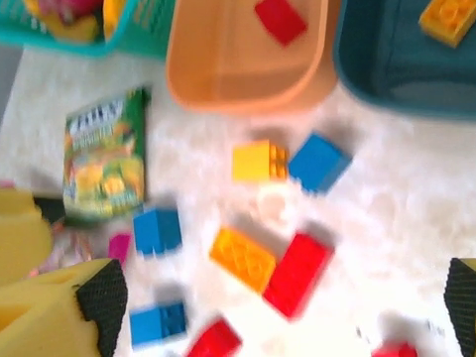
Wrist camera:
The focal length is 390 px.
Suppose the gripper extends 400 mm forward. Do the fingertips end up beyond the point level with the red lego at [281, 15]?
A) Yes
B) No
A) Yes
is the gripper's straight-ahead path within 31 mm of the red lego at [281, 15]?
A) Yes
B) No
A) Yes
